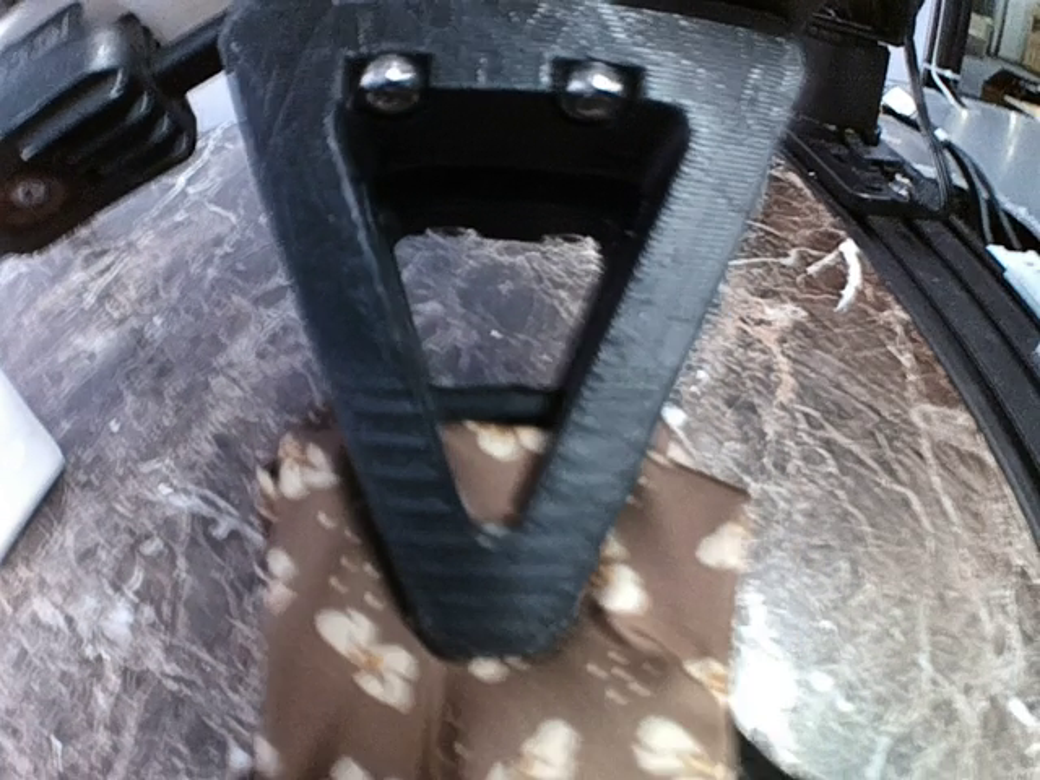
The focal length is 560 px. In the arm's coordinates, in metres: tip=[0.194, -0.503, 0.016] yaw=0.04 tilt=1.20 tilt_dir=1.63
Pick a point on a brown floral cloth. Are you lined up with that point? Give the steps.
Brown floral cloth: pixel (626, 702)
Where the gripper would land if lowered vertically: (519, 688)
Error right in the image ≈ 0.013 m
Error up in the image ≈ -0.014 m
Image right, in the arm's axes = (cos(yaw), sin(yaw)) = (cos(0.04), sin(0.04)) = (0.999, 0.040)
Image up, in the arm's axes = (-sin(yaw), cos(yaw)) = (-0.040, 0.999)
Move = error right × image right + error up × image up = 0.013 × (0.999, 0.040) + (-0.014) × (-0.040, 0.999) = (0.014, -0.013) m
Target = tip + move = (0.194, -0.503) + (0.014, -0.013) = (0.208, -0.516) m
Length of the move = √(0.014² + (-0.013)²) = 0.019 m
Lined up (within 0.02 m)? 0.019 < 0.02, so yes
